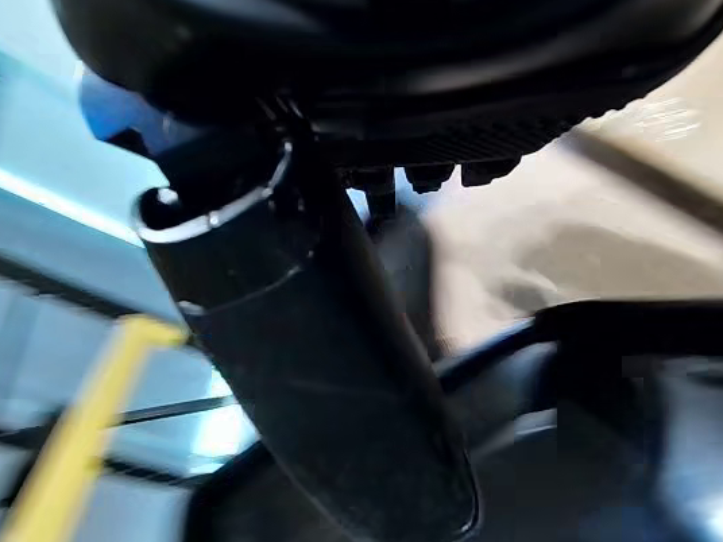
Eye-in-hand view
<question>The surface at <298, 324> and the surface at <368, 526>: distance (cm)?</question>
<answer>4.4 cm.</answer>
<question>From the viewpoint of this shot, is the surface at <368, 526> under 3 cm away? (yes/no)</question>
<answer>No.</answer>
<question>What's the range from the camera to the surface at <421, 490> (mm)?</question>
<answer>71 mm.</answer>
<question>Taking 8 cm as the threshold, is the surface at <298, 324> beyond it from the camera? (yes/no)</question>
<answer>No.</answer>
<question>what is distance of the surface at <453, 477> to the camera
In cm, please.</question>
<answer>7.3 cm.</answer>
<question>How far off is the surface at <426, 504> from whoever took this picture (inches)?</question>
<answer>2.9 in.</answer>
